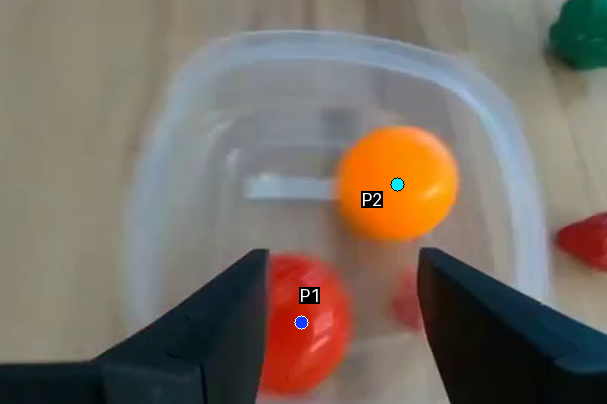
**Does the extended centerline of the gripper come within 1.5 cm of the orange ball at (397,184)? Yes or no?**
no

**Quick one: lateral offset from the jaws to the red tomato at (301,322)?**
left by 1.3 cm

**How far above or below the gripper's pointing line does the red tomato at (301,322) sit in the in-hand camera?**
down by 4.7 cm

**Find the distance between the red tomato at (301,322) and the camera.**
16.7 cm

